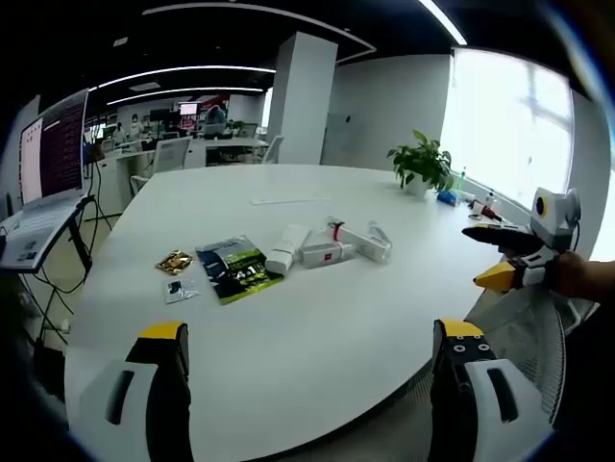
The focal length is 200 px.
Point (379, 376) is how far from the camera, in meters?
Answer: 0.20
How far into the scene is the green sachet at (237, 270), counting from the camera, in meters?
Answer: 0.33
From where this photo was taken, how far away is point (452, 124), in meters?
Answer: 1.83
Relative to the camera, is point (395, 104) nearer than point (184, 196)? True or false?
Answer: False
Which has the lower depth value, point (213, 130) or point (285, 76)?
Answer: point (285, 76)
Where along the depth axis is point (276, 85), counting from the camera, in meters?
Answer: 2.73
